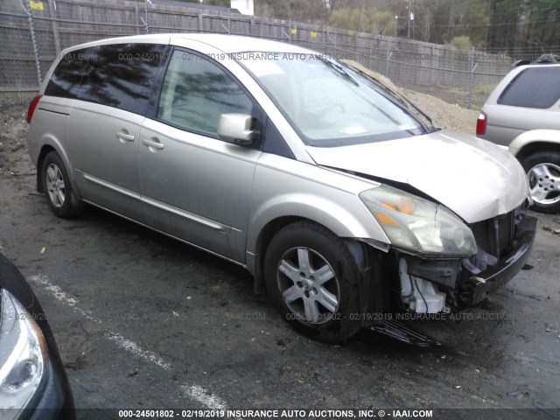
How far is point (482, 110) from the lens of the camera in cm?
682

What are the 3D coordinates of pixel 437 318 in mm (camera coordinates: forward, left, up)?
(3564, -1083, -747)

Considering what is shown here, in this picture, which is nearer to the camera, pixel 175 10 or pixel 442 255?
pixel 442 255

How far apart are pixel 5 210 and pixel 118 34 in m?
10.6

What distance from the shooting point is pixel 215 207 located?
3.64 metres

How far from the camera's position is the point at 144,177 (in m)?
4.09

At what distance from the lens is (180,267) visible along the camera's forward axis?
4.36 meters

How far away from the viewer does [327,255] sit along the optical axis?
3.03 meters

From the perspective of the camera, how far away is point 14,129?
917cm

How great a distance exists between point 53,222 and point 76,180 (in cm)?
74

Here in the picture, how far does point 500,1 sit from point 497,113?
47.7m

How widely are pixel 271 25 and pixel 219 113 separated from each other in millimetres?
18033

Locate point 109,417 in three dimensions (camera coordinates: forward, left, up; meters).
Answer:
(2.61, 0.86, -1.04)

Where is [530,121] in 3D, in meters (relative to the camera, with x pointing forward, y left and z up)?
(6.35, -3.06, 1.09)

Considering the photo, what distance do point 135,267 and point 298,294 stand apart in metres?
1.71

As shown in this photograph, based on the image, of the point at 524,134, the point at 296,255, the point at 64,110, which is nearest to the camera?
the point at 296,255

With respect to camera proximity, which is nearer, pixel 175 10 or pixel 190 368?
pixel 190 368

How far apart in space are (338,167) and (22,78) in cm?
1121

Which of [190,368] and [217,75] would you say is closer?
[190,368]

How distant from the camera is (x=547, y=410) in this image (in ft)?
8.89

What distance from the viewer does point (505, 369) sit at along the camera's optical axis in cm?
306

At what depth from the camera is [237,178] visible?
3.48 m

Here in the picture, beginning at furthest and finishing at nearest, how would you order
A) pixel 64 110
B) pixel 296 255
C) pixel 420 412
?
pixel 64 110 → pixel 296 255 → pixel 420 412
